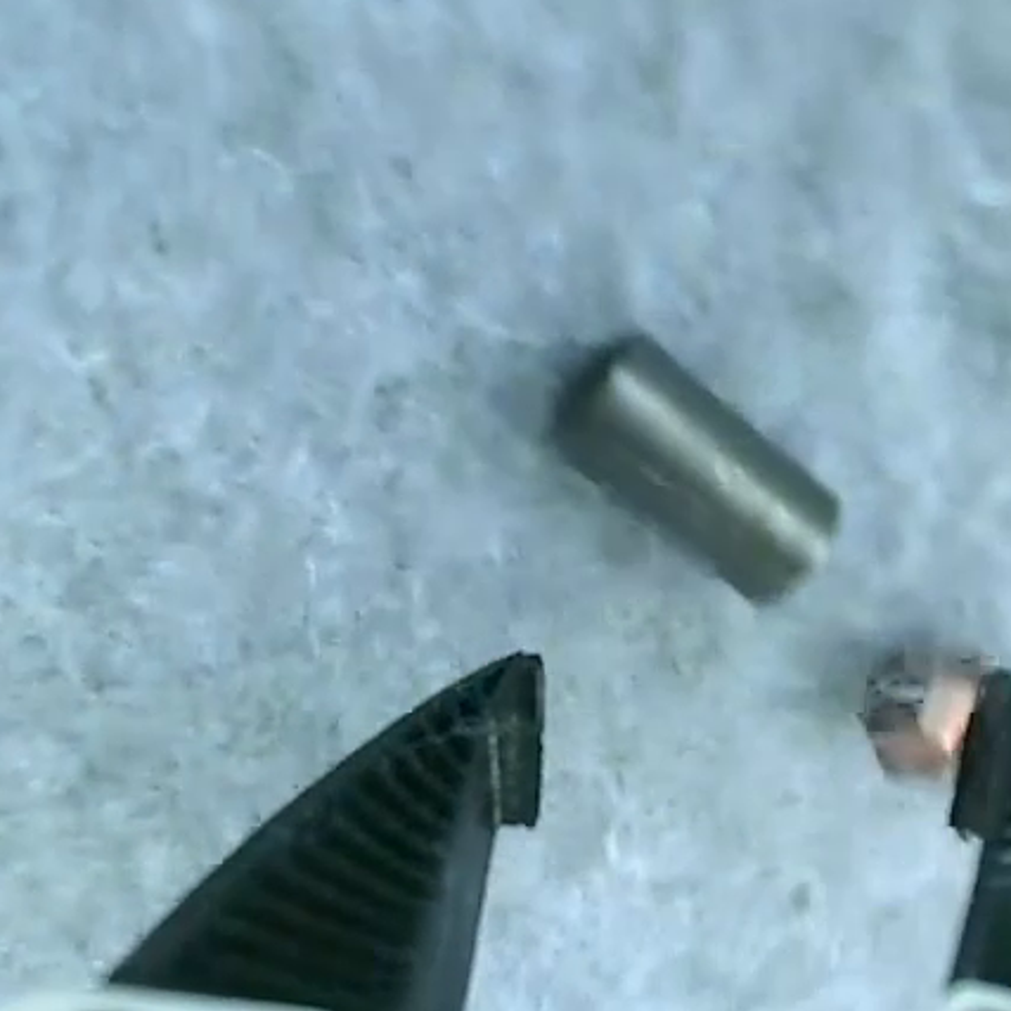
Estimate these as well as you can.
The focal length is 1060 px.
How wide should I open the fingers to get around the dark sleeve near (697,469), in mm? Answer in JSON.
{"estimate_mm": 17}
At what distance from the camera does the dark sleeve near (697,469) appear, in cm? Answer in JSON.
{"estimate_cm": 12.7}
